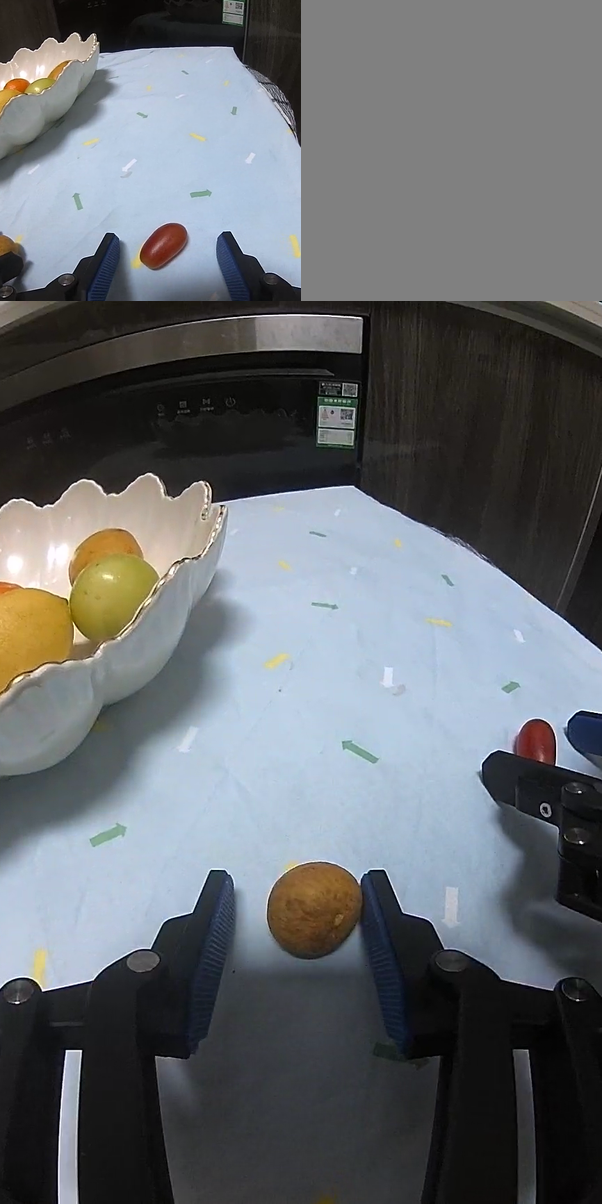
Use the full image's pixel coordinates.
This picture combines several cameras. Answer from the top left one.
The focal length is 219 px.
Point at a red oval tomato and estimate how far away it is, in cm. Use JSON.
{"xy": [163, 246], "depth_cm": 11.2}
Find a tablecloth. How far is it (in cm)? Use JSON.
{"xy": [164, 147], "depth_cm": 17.9}
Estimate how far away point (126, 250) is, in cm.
12.4
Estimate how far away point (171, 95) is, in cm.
23.6
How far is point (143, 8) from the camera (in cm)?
39.0
